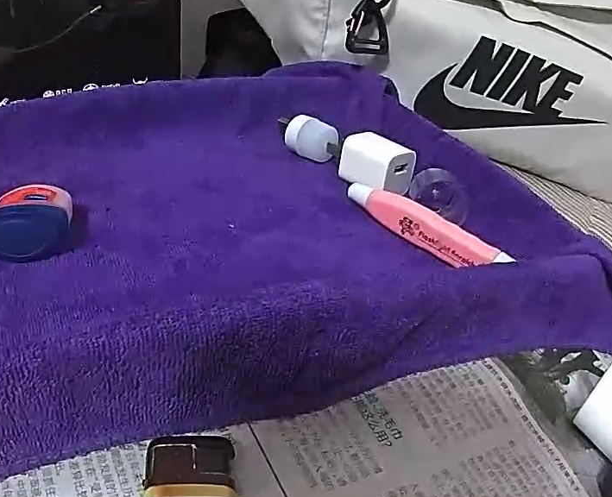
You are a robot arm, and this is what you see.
Looking at this photo, is the spot at pixel (595, 170) farther from the camera than the spot at pixel (52, 167)? Reply YES or NO.
Answer: YES
From the camera, how far is the spot at pixel (588, 83) in cm?
Answer: 33.1 cm or so.
Give me the range from the camera to the spot at pixel (368, 107). Give it in cm.
Answer: The camera is 32.5 cm from the spot at pixel (368, 107).
How far is the spot at pixel (413, 195) from where the picture was taken in cm?
Answer: About 25.8 cm from the camera.
Work out how far the spot at pixel (222, 351) is from the camera's viewpoint. Give it in cm.
Answer: Its depth is about 12.8 cm.
Would you say the spot at pixel (484, 454) sits under 8 cm away from the camera? Reply YES or NO.
Answer: NO
